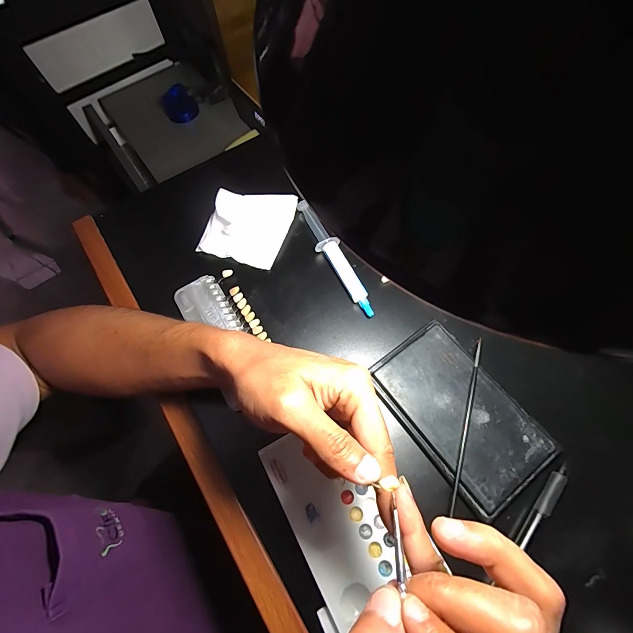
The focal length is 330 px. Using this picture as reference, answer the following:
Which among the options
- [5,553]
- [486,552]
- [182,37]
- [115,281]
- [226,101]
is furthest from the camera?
[182,37]

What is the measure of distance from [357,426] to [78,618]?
24.0cm

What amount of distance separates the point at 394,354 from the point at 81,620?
1.017ft

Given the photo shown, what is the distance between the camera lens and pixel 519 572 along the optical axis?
13.6 cm

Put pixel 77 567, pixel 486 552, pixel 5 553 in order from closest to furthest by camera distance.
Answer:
1. pixel 486 552
2. pixel 5 553
3. pixel 77 567

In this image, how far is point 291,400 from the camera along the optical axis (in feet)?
0.602

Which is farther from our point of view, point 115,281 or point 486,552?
point 115,281

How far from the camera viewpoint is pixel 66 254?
1530 mm

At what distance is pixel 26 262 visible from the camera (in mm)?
1530

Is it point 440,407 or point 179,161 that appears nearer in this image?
point 440,407

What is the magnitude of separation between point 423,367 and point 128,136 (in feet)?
3.167

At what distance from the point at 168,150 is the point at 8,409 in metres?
0.865

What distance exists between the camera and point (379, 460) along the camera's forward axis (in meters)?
0.189

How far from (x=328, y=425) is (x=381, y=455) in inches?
1.43

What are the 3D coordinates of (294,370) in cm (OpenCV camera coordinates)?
(-1.4, 3.3, 20.3)

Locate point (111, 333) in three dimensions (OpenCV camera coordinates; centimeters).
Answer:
(-16.6, 1.4, 26.9)

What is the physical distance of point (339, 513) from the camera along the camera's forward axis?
26.9 cm

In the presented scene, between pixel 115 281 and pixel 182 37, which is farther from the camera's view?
pixel 182 37

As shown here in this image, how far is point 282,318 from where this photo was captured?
0.355m

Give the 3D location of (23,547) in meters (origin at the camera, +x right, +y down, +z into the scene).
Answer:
(-0.208, 0.164, 0.235)

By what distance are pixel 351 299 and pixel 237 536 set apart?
0.781 feet

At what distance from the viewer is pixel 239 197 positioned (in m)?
0.377

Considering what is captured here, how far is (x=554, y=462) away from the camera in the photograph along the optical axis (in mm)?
284
